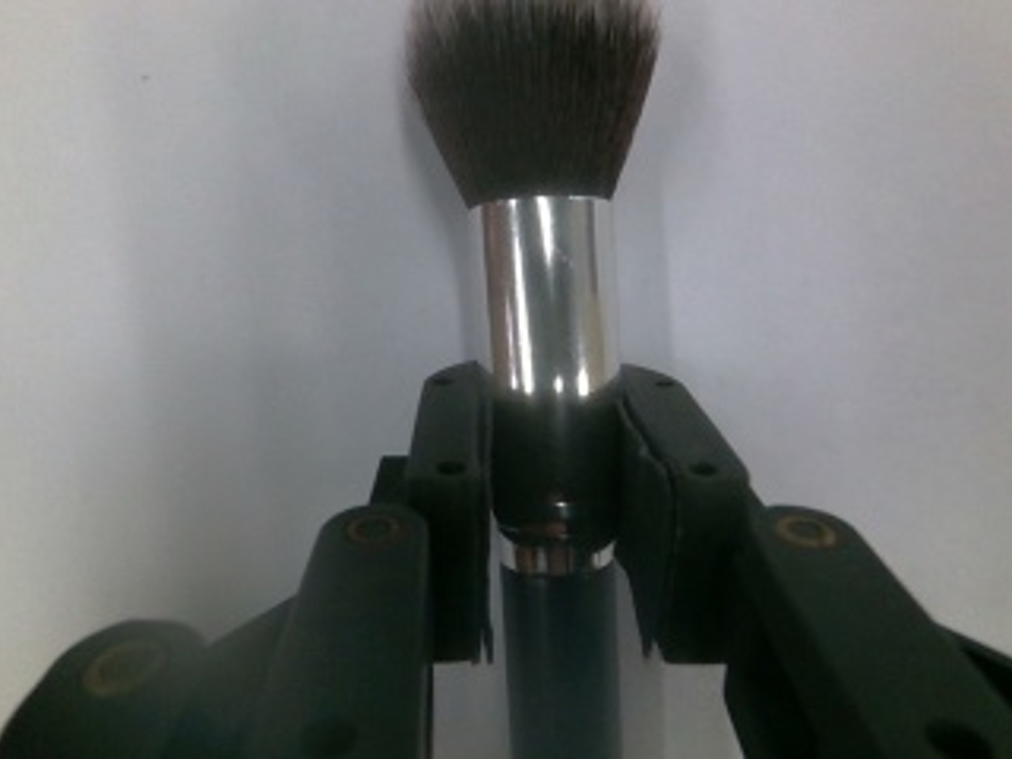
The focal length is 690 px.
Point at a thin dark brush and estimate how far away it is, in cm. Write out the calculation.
Location: (529, 71)
Edge pixels: (422, 102), (640, 102)
Size in pixels = 640 - 422 = 218 px
Physical size ≈ 2.7 cm
Depth = focal length · physical size / size in pixels = 690 · 2.7 / 218 = 8.5 cm
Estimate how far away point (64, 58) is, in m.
0.114
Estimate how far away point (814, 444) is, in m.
0.108
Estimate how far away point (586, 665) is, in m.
0.083
